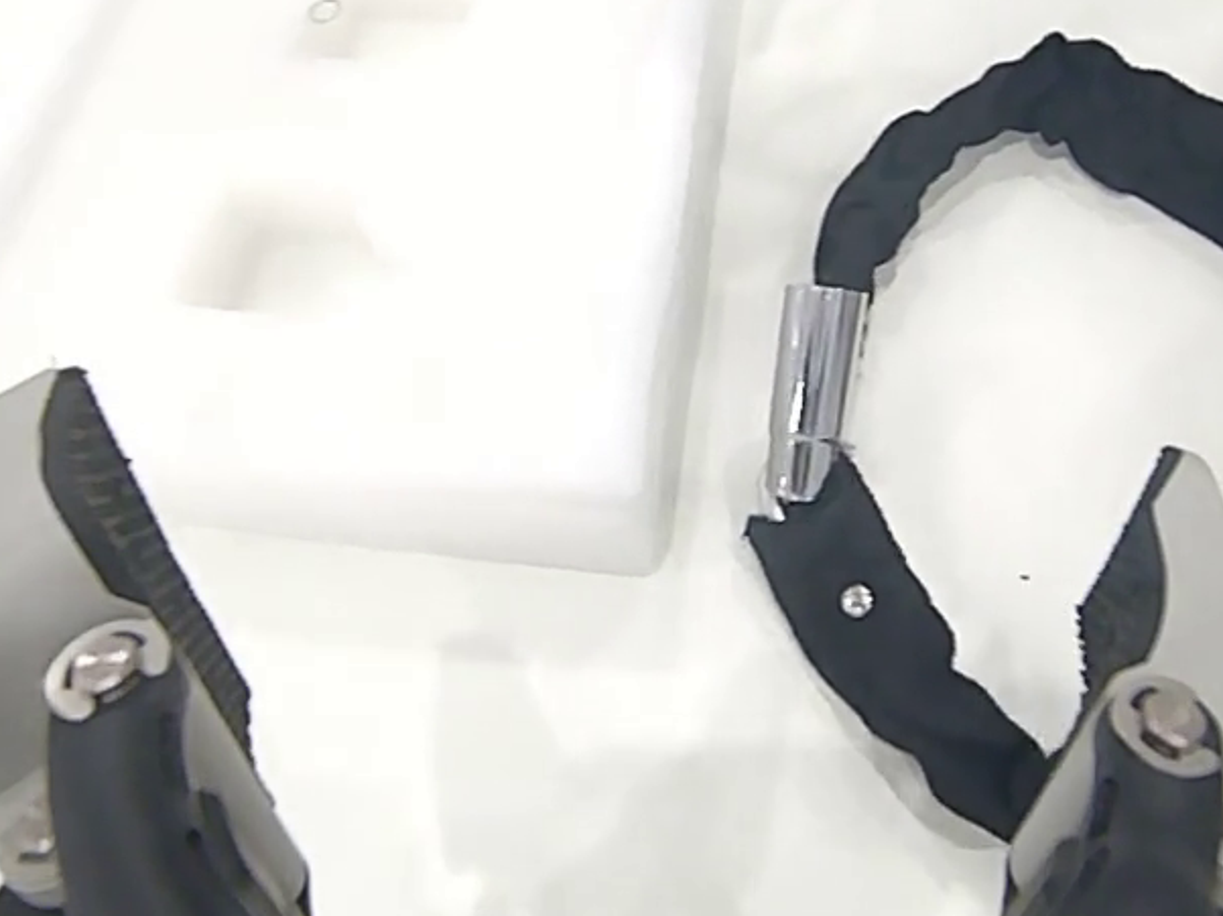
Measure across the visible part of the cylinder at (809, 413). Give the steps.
True size: about 5.1 cm
Endpoints: (795, 503), (830, 286)
Size in pixels = sqrt((830 - 795)^2 + (503 - 286)^2) = 220 px
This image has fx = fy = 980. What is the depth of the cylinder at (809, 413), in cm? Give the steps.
Distance = focal length * true size / size in pixels = 980 * 5.1 / 220 = 22.7 cm
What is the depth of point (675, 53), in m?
0.27
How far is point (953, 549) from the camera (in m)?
0.23
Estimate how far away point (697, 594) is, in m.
0.23
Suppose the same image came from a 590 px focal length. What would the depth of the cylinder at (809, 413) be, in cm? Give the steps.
Distance = focal length * true size / size in pixels = 590 * 5.1 / 220 = 13.7 cm
